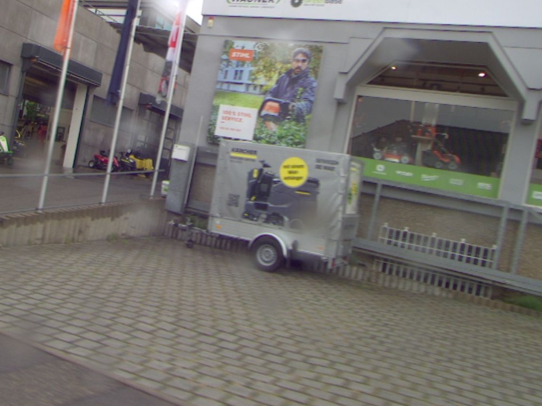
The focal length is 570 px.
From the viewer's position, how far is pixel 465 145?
29.6 m

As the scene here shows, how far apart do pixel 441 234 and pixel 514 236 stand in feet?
4.27

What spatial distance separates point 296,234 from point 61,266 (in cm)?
469

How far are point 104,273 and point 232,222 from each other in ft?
13.0

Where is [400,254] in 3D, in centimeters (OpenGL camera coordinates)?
(261, -102, -1256)

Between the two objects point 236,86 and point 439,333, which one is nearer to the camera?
point 439,333

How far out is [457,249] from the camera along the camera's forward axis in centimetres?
1274

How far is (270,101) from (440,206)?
4325 millimetres

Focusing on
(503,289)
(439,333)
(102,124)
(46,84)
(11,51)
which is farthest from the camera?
(46,84)

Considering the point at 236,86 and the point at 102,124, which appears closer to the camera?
the point at 236,86

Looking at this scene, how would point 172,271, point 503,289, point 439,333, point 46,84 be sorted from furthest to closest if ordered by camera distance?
point 46,84 → point 503,289 → point 172,271 → point 439,333

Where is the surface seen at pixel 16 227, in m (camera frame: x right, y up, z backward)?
(-4.23, -0.40, -8.95)

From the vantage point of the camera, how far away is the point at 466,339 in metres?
8.11

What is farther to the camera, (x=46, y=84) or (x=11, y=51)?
(x=46, y=84)

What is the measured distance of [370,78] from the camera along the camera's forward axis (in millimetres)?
13493

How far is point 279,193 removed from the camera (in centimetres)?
1123

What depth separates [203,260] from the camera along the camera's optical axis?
11433 mm

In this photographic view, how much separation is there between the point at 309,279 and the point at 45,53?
1597 centimetres

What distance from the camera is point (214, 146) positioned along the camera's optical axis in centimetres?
1418

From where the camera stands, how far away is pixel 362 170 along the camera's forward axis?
12.0m

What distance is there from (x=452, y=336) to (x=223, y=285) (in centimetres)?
321

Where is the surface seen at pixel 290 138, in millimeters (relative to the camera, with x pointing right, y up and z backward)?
(425, 1445, -13463)

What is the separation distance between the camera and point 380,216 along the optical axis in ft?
42.7
